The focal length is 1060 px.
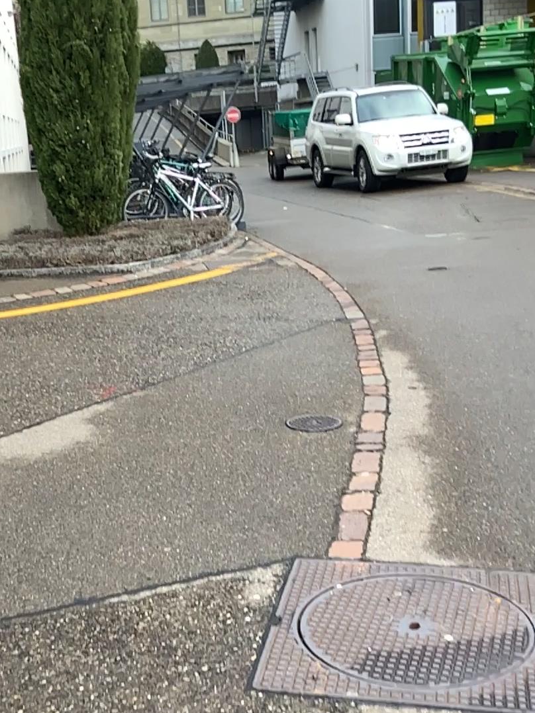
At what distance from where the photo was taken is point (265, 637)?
2.98m

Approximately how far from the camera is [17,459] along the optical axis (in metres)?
4.44

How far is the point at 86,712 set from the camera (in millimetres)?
2614

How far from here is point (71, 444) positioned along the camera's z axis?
4.66m

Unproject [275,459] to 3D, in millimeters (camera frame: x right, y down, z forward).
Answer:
(32, 424, 4339)

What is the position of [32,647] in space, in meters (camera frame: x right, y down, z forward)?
(-0.67, 0.83, 2.93)

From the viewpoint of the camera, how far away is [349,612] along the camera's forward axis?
10.2ft

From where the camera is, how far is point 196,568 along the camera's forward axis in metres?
3.40

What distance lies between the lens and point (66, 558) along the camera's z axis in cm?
347

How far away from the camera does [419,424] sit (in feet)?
15.5

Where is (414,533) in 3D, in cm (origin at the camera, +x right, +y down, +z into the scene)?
(51, 62, 368)

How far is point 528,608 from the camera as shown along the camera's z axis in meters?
3.12
